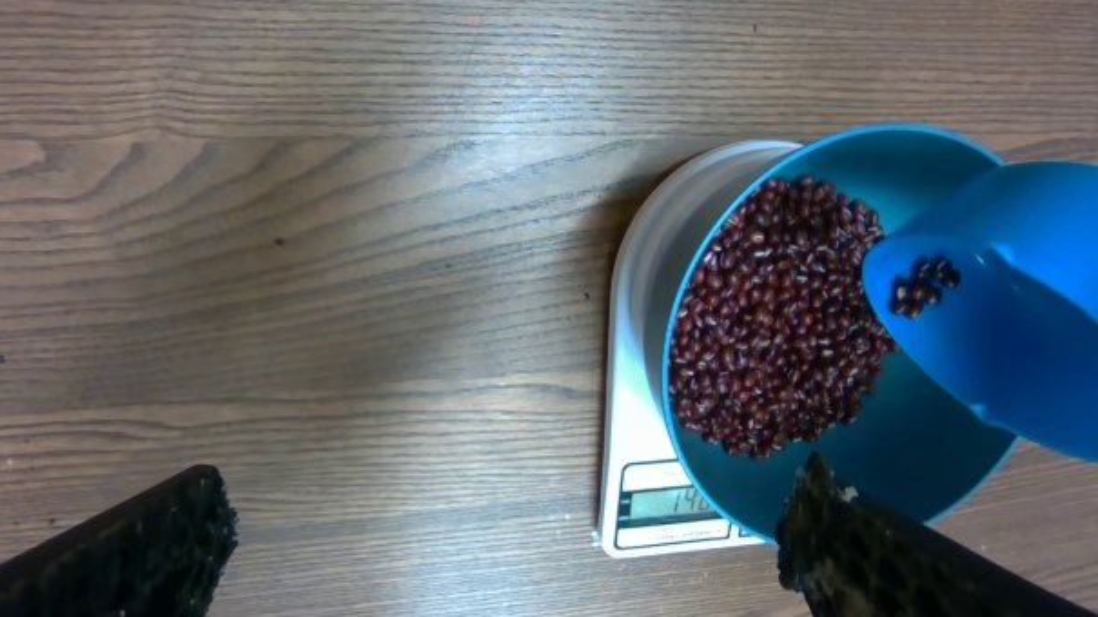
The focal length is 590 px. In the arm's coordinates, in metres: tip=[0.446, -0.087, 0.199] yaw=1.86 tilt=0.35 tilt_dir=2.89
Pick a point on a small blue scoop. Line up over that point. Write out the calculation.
Small blue scoop: pixel (1002, 342)
Spot straight below the gripper: (441, 296)
Error right in the picture ≈ 0.161 m
Error up in the picture ≈ 0.006 m, ignoring height (the point only appears below the landing spot because of the viewpoint)
Picture right, in the arm's axes = (cos(yaw), sin(yaw)) = (cos(1.86), sin(1.86)) = (-0.285, 0.958)
Picture up, in the arm's axes = (-sin(yaw), cos(yaw)) = (-0.958, -0.285)
Move = error right × picture right + error up × picture up = 0.161 × (-0.285, 0.958) + 0.006 × (-0.958, -0.285) = (-0.052, 0.153) m
New position = tip + move = (0.446, -0.087) + (-0.052, 0.153) = (0.394, 0.066) m
Distance to move = √((-0.052)² + 0.153²) = 0.162 m
Lined up before moving (within 0.02 m)? 0.162 ≥ 0.02, so no
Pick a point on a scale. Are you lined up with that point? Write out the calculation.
Scale: pixel (656, 516)
Spot straight below the gripper: (441, 296)
Error right in the picture ≈ 0.113 m
Error up in the picture ≈ -0.120 m
Picture right, in the arm's axes = (cos(yaw), sin(yaw)) = (cos(1.86), sin(1.86)) = (-0.285, 0.958)
Picture up, in the arm's axes = (-sin(yaw), cos(yaw)) = (-0.958, -0.285)
Move = error right × picture right + error up × picture up = 0.113 × (-0.285, 0.958) + (-0.120) × (-0.958, -0.285) = (0.083, 0.142) m
New position = tip + move = (0.446, -0.087) + (0.083, 0.142) = (0.529, 0.055) m
Distance to move = √(0.083² + 0.142²) = 0.164 m
Lined up (within 0.02 m)? 0.164 ≥ 0.02, so no
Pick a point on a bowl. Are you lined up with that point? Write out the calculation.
Bowl: pixel (919, 452)
Spot straight below the gripper: (441, 296)
Error right in the picture ≈ 0.207 m
Error up in the picture ≈ -0.063 m
Picture right, in the arm's axes = (cos(yaw), sin(yaw)) = (cos(1.86), sin(1.86)) = (-0.285, 0.958)
Picture up, in the arm's axes = (-sin(yaw), cos(yaw)) = (-0.958, -0.285)
Move = error right × picture right + error up × picture up = 0.207 × (-0.285, 0.958) + (-0.063) × (-0.958, -0.285) = (0.001, 0.216) m
New position = tip + move = (0.446, -0.087) + (0.001, 0.216) = (0.447, 0.129) m
Distance to move = √(0.001² + 0.216²) = 0.216 m
Lined up (within 0.02 m)? 0.216 ≥ 0.02, so no
